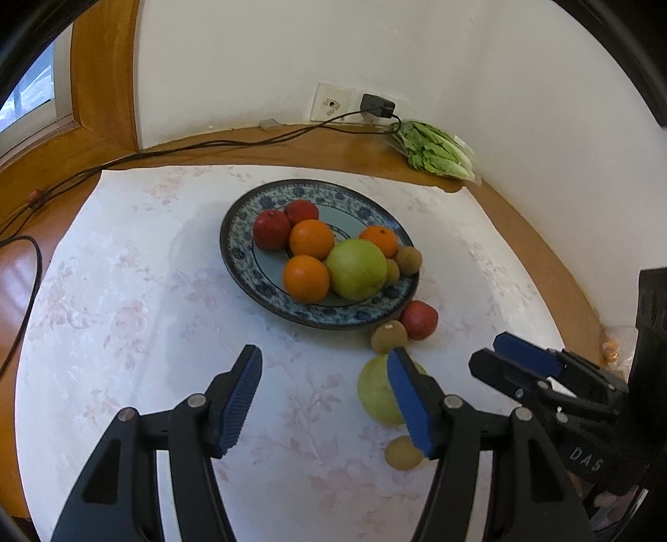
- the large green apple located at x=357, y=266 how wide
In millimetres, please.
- Roughly 40 mm.
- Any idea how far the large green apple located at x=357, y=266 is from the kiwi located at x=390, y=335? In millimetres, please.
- Roughly 53 mm.
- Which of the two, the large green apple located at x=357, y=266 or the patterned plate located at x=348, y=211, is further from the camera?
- The patterned plate.
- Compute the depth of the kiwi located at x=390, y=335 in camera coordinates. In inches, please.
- Roughly 6.6 in.
